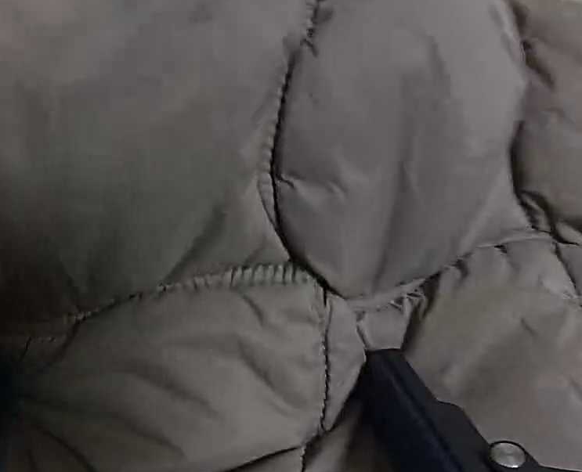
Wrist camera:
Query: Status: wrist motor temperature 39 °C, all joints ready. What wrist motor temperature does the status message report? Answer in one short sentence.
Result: The wrist motor temperature is 39 °C.
Query: Give me the depth of the spot @ (188,184).
Result: About 9.2 cm
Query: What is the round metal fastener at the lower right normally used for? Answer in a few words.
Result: Holding parts together
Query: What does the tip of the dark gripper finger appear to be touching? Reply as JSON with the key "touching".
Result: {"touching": "grey-brown fabric"}
Query: 20 cm — is pixel (395,285) closer than that to the camera? Yes or no?
Result: Yes
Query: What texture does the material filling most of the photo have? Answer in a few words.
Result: Puffy, quilted with stitched seams
Query: Next, the distance between pixel (395,285) and the spot @ (188,184).
Result: About 6.0 cm
Query: What's the distance from my viewpoint to pixel (286,227)?
Result: About 10.3 cm
